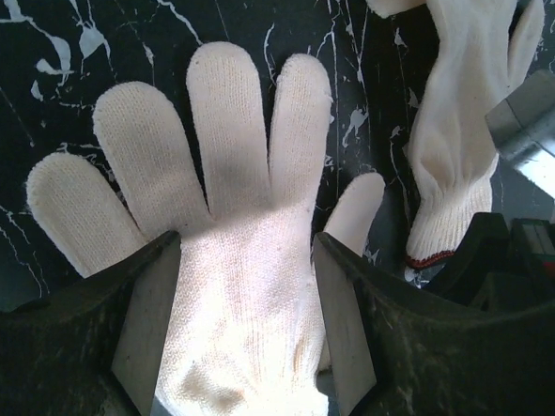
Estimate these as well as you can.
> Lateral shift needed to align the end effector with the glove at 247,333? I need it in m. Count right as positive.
0.001
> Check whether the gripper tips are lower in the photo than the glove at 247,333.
no
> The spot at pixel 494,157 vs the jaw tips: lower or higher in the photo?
higher
